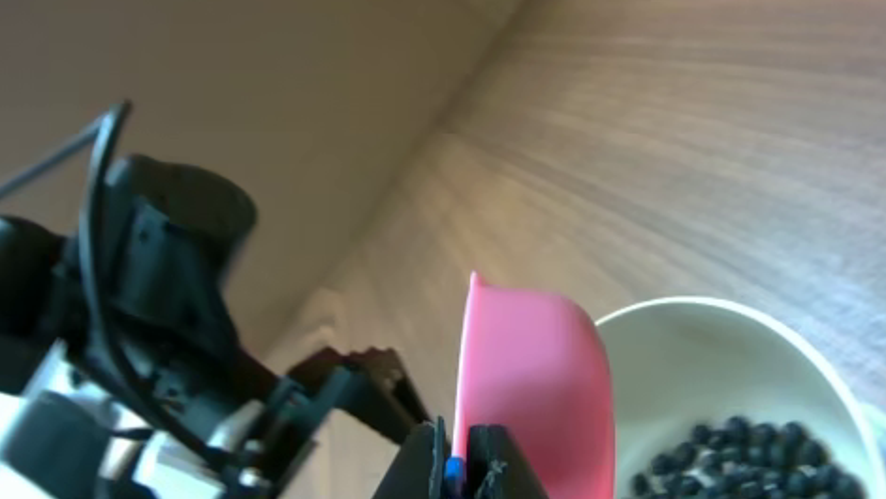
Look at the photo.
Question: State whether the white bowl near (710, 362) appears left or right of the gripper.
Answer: right

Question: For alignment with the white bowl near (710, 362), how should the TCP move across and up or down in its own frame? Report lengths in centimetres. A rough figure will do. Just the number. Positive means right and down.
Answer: [10, 8]

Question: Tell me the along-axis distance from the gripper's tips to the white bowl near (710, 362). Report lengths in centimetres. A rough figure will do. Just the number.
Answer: 14

